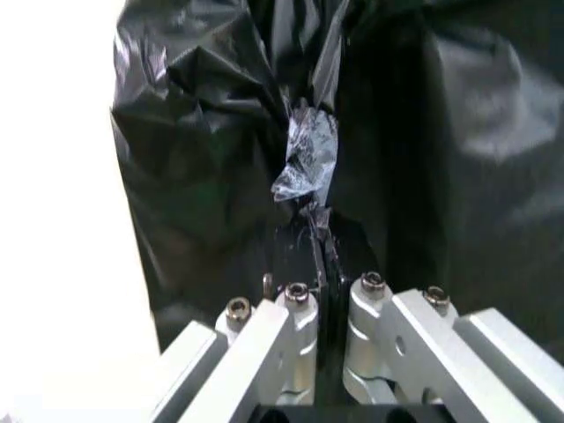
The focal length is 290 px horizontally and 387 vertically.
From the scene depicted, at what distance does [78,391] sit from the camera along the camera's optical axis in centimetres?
32.4

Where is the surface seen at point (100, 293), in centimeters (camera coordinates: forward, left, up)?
(29.1, 18.4, -6.3)

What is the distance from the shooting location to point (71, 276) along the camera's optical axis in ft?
1.00

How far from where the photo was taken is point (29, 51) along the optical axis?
0.27 m

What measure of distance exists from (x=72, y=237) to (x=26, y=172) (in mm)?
80

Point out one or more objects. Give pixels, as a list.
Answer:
- garbage bag (305, 168)

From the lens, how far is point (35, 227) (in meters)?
0.32

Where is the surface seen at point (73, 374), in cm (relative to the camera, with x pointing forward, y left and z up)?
(32.9, 23.9, -14.2)

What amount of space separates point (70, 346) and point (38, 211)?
120 millimetres

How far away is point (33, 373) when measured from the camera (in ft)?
1.20

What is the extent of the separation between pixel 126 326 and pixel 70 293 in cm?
8.1

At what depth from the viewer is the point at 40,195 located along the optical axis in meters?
0.30

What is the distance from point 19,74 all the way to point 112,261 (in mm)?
170

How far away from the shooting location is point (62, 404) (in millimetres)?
339

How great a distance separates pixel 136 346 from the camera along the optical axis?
0.933 ft
